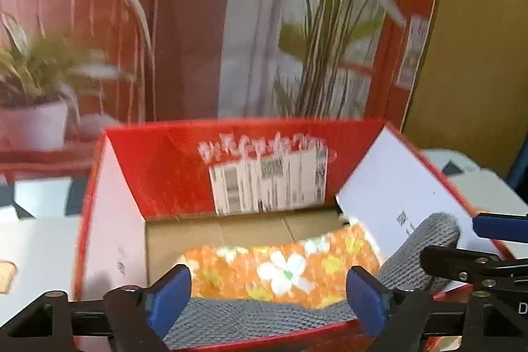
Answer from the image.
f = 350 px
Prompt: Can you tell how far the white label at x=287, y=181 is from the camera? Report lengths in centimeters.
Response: The camera is 37.4 cm from the white label at x=287, y=181.

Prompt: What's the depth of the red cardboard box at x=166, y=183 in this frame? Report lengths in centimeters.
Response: The camera is 33.7 cm from the red cardboard box at x=166, y=183.

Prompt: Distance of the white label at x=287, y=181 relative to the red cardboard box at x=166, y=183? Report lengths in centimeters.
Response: Looks like 12.8 cm.

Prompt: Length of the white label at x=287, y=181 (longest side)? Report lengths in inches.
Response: Around 5.0 in long.

